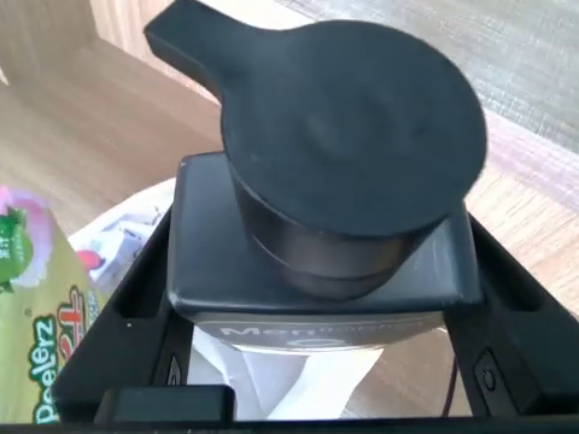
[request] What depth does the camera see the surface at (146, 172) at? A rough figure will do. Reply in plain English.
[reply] The distance between the lens and the surface at (146, 172) is 16 inches.
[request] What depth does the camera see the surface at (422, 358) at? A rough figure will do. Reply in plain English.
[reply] The distance between the lens and the surface at (422, 358) is 15 inches.
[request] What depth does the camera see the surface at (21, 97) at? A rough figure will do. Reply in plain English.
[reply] The distance between the lens and the surface at (21, 97) is 17 inches.
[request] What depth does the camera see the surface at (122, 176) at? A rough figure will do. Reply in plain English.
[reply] The distance between the lens and the surface at (122, 176) is 16 inches.
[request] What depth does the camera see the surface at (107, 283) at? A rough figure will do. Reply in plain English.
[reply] The distance between the lens and the surface at (107, 283) is 14 inches.
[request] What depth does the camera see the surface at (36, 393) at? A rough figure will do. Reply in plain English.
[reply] The distance between the lens and the surface at (36, 393) is 7 inches.
